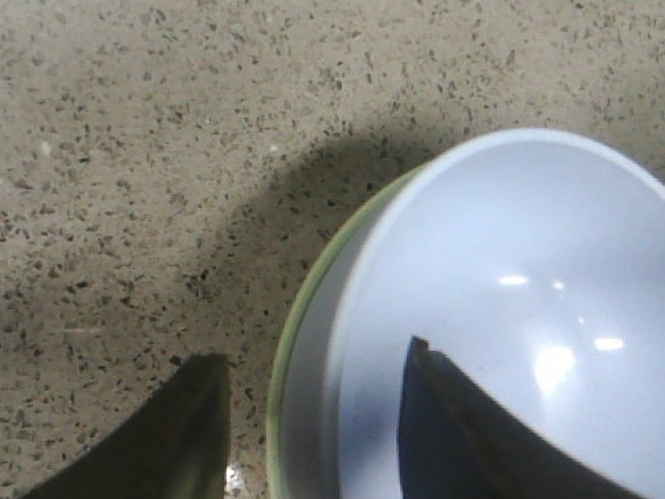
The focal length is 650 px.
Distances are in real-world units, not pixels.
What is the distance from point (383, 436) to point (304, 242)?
0.201 feet

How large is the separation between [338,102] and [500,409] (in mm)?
134

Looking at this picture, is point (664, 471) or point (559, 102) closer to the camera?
point (664, 471)

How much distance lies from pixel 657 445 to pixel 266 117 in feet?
0.482

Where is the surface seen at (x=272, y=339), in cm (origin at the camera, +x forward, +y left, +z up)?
(19.2, 1.8, -2.7)

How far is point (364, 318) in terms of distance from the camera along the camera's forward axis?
170mm

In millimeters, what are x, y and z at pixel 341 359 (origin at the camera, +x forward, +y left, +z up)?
(118, -2, -20)

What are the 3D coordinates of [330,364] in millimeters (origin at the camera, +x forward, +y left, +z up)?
(117, 0, -21)

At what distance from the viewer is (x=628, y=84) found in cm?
23.7

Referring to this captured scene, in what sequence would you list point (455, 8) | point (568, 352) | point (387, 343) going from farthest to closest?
1. point (455, 8)
2. point (568, 352)
3. point (387, 343)

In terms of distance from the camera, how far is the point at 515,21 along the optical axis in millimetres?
227

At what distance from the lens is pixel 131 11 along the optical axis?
191mm

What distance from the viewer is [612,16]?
0.239 m

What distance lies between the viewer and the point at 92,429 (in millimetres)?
177

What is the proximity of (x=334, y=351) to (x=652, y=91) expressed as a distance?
18.4 centimetres

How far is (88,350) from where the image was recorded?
17.8cm

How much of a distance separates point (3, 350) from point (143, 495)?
0.119 meters

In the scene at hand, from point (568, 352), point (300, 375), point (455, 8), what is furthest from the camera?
point (455, 8)

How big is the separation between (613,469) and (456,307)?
6.6cm

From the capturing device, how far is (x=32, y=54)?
0.182 m

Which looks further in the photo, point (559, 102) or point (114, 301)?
point (559, 102)

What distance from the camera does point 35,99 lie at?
0.181 meters

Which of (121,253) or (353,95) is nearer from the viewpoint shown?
(121,253)
